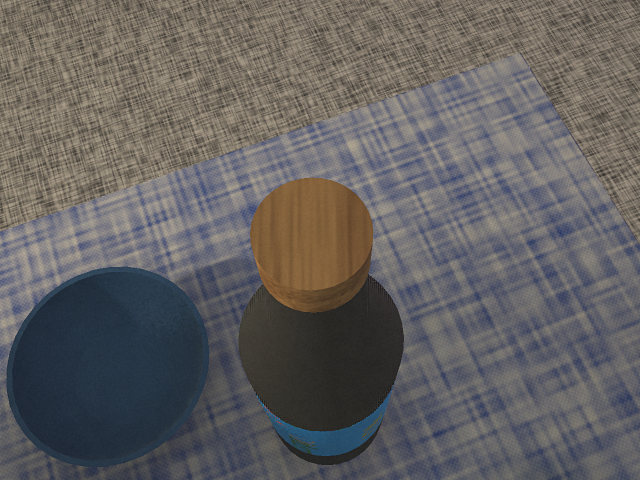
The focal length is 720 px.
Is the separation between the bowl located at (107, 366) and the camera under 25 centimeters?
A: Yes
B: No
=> B
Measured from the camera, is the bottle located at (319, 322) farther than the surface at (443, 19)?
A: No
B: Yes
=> A
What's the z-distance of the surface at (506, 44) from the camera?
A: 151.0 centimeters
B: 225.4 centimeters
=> A
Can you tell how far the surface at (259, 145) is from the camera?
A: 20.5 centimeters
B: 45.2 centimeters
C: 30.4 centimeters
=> B
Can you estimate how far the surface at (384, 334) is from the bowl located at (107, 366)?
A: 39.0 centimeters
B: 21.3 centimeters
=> B
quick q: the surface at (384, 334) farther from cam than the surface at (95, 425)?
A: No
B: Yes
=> A
